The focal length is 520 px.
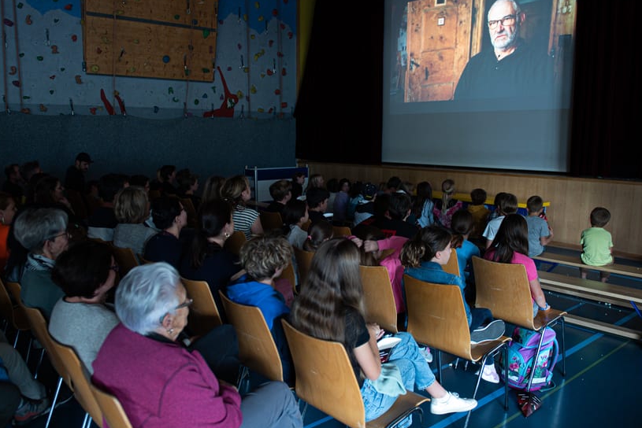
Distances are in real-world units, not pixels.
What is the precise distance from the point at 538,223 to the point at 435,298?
8.86 ft

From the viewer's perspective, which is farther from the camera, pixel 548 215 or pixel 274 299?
pixel 548 215

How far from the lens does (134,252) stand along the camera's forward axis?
378cm

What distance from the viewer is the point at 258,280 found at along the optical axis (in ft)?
8.51

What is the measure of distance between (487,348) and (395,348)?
659 mm

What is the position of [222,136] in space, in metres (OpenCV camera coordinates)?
(-1.92, -1.51, 10.12)

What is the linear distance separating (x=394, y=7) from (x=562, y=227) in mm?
5197

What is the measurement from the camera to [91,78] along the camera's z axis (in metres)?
8.46

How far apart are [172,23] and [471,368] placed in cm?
787

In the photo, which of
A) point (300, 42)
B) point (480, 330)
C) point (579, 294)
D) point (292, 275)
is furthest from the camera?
point (300, 42)

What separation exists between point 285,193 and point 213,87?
5012 mm

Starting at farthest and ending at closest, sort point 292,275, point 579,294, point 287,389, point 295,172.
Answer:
1. point 295,172
2. point 579,294
3. point 292,275
4. point 287,389

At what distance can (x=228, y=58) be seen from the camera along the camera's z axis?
392 inches

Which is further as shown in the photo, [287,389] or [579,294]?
[579,294]

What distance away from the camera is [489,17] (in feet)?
26.9

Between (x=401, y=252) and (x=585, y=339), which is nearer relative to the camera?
(x=401, y=252)

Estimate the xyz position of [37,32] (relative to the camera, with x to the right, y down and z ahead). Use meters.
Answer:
(-4.29, -2.75, 7.89)

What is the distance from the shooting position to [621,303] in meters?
4.78

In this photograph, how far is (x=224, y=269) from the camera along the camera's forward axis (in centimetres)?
299

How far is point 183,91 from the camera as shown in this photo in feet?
31.2

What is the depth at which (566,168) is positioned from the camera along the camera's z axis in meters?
7.47

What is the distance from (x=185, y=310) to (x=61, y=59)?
25.3 feet

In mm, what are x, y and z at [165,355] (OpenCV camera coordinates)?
(-489, 446, 1614)
